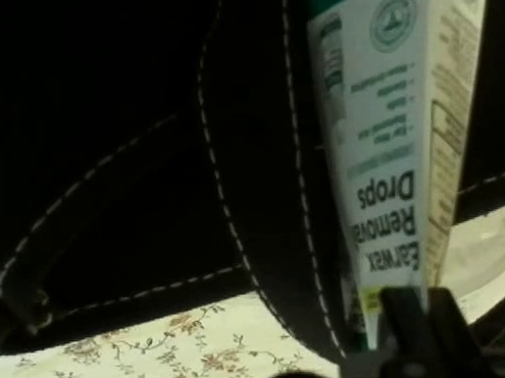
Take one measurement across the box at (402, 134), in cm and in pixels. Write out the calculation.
True size ≈ 3.5 cm
Endpoints: (321, 125), (465, 142)
Size in the image = √((465 - 321)² + (142 - 125)²) = 145 px
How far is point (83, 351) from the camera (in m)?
0.815
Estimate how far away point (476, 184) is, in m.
0.226
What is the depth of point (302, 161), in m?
0.182
